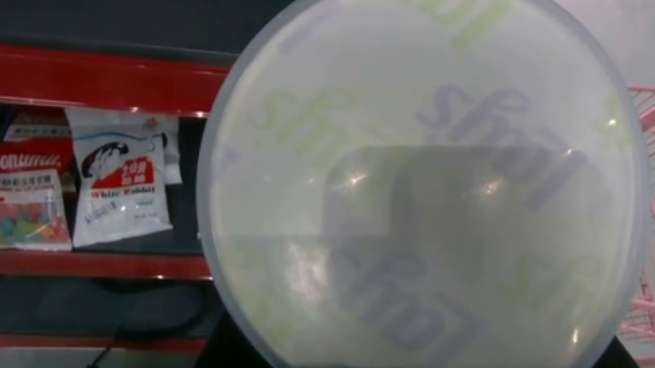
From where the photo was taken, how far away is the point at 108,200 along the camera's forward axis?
26.11 inches

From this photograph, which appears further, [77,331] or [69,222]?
[77,331]

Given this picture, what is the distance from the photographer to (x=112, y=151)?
694 millimetres

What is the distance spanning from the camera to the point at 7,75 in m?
0.304

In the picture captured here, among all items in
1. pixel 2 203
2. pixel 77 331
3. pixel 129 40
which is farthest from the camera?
pixel 77 331

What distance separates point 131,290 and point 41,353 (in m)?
0.230

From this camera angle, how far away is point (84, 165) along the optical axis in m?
0.681

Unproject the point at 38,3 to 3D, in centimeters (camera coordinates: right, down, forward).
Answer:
(-20.2, -12.7, 32.5)

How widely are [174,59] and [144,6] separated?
58 millimetres

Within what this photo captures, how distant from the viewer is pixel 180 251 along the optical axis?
27.03 inches

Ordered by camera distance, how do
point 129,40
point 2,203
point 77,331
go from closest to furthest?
point 129,40 < point 2,203 < point 77,331

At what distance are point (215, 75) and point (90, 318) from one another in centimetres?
89.7

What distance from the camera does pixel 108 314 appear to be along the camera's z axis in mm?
1000

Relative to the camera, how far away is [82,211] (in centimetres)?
66.0

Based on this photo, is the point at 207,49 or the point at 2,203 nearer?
the point at 207,49

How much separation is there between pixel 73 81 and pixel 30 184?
1.451ft

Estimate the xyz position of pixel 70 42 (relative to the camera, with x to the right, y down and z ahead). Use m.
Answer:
(-0.169, -0.094, 0.305)

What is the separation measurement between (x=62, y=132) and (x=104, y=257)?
8.53 inches

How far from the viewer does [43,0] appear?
12.88 inches

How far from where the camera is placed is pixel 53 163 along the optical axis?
0.677 m

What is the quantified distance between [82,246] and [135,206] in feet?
0.321

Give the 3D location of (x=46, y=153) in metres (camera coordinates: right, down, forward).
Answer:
(-0.419, -0.044, 0.687)
